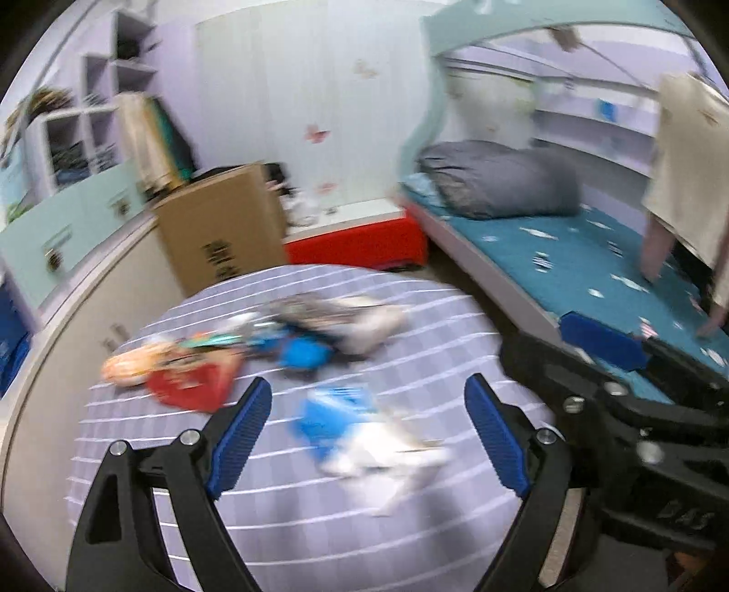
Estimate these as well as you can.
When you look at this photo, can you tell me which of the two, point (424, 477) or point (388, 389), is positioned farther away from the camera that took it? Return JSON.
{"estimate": "point (388, 389)"}
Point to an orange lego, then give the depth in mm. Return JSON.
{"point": null, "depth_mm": null}
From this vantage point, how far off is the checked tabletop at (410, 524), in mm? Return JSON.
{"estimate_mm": 155}
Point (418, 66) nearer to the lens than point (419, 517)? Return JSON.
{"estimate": false}
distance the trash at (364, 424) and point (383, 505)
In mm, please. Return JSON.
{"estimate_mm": 68}
